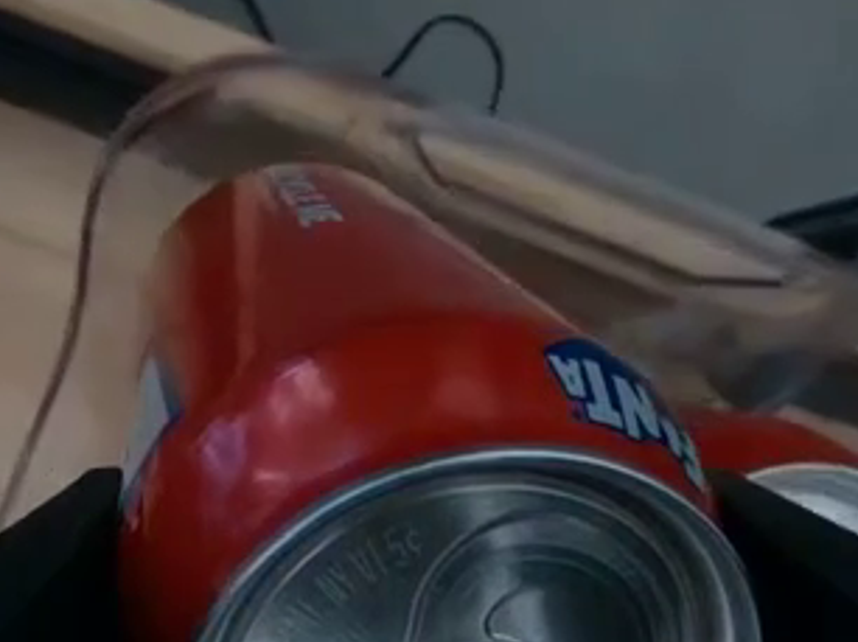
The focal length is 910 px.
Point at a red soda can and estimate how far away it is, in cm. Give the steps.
Pixel: (368, 444)
Endpoints: (121, 507), (710, 507)
Apparent size = 710 - 121 = 589 px
Real size ~ 5.5 cm
Distance from the camera = focal length * real size / apparent size = 910 * 5.5 / 589 = 8.5 cm
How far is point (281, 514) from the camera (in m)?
0.081
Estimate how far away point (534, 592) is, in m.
0.085
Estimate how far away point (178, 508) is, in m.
0.087
